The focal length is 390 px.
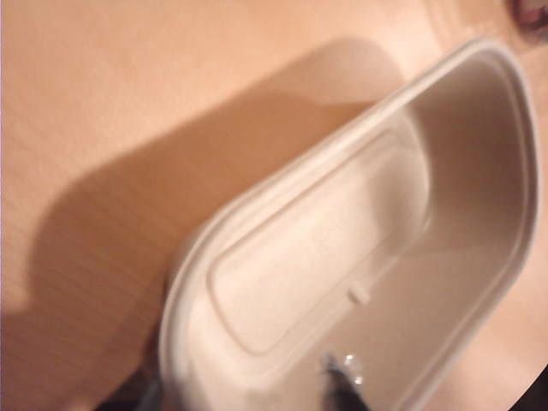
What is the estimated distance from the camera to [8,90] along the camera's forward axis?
0.355 ft

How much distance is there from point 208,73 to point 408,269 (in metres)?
0.123

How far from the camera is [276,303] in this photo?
0.481 ft

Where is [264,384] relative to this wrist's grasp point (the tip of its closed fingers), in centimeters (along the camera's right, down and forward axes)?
(0.3, 2.9, 5.2)

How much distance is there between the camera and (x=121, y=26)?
12.2 centimetres

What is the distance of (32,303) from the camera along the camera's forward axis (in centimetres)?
11.8

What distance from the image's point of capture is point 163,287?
0.143 m

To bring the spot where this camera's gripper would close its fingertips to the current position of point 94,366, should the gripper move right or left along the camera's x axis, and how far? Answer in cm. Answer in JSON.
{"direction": "left", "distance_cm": 5.3}

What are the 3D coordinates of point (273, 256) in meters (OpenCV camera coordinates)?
(-0.003, 0.019, 0.144)

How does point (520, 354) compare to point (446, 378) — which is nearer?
point (446, 378)

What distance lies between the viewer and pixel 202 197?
145mm

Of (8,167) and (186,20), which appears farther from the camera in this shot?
(186,20)

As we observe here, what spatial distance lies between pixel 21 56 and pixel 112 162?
0.037 meters

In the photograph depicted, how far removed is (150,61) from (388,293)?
13.4cm

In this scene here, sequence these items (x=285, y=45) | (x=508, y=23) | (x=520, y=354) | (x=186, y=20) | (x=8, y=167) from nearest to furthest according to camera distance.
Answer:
(x=8, y=167) < (x=186, y=20) < (x=285, y=45) < (x=508, y=23) < (x=520, y=354)

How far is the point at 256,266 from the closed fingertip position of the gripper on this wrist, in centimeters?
4.8

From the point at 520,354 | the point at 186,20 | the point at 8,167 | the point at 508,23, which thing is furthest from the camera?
the point at 520,354

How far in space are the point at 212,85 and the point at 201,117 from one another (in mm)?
13

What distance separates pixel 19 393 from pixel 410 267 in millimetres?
158

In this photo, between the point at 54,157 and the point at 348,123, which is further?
the point at 348,123

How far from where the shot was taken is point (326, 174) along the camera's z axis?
158mm

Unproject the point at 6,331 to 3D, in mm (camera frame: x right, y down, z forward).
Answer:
(-82, 37, 116)

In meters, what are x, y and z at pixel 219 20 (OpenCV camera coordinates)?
(-0.022, -0.067, 0.139)

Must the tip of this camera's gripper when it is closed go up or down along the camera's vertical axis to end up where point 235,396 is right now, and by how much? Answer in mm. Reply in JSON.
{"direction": "down", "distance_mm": 31}

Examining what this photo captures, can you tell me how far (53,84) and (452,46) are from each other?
20.0cm

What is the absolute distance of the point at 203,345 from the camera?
13.2 centimetres

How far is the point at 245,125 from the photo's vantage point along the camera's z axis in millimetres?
151
